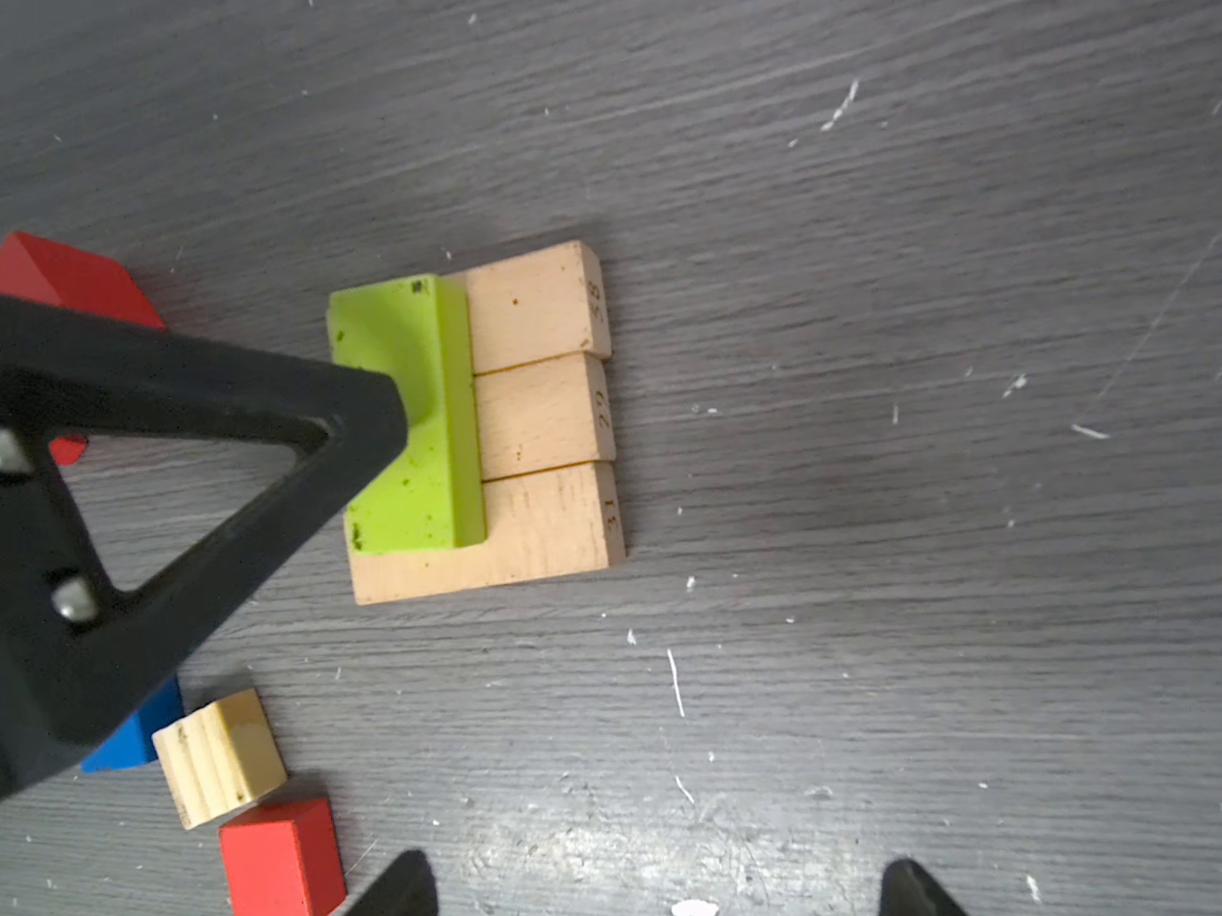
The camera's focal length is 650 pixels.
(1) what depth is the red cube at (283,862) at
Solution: 19.0 centimetres
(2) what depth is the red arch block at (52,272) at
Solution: 18.0 centimetres
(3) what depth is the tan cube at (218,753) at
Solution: 19.3 centimetres
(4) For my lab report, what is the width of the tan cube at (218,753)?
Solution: 3.4 centimetres
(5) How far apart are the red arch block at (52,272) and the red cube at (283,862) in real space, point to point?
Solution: 16.9 centimetres
